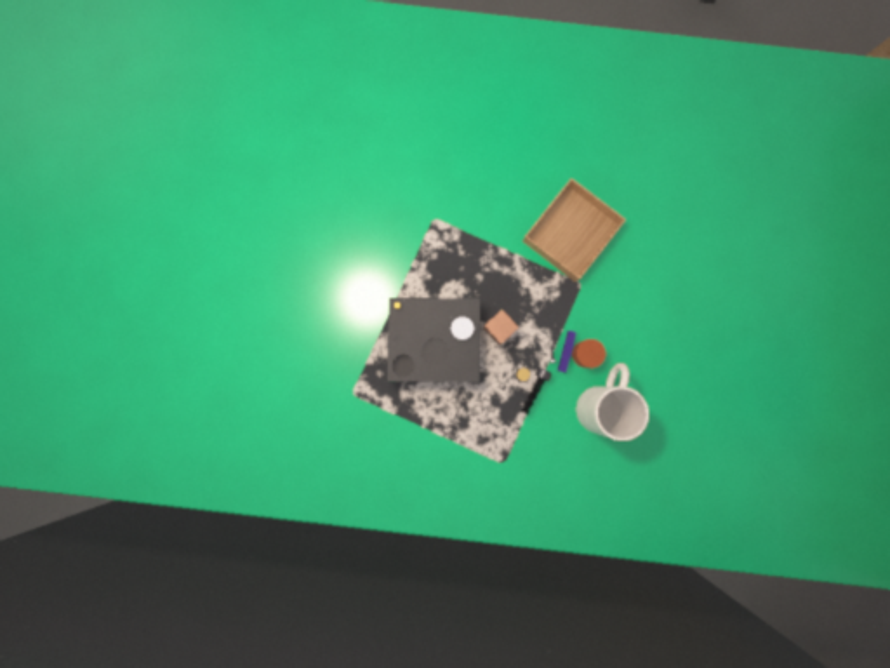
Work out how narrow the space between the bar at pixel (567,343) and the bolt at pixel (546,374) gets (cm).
1 cm
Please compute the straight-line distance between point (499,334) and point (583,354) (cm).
13 cm
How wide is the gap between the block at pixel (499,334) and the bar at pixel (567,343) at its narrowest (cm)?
8 cm
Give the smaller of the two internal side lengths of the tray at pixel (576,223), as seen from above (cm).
10 cm
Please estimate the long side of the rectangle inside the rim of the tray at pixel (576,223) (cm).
12 cm
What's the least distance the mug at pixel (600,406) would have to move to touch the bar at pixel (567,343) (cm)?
4 cm
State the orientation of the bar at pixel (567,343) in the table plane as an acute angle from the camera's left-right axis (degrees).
74 degrees
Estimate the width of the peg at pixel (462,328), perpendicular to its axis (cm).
3 cm
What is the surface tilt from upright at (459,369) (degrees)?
90 degrees
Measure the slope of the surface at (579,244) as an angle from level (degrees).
0 degrees
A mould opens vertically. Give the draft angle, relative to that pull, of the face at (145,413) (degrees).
90 degrees
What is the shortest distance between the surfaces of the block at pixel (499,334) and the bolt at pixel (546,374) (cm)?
7 cm
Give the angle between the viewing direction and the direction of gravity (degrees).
5 degrees
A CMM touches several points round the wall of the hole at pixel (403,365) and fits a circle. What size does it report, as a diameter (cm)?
3 cm
